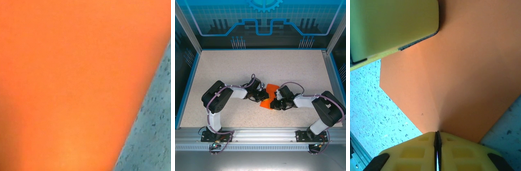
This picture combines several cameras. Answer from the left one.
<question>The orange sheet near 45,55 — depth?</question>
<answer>3.0 in</answer>
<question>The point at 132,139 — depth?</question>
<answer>5.9 in</answer>
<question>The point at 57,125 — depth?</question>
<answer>3.5 in</answer>
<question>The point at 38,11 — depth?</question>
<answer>2.8 in</answer>
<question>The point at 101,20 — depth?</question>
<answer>3.7 in</answer>
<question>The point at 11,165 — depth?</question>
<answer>3.0 in</answer>
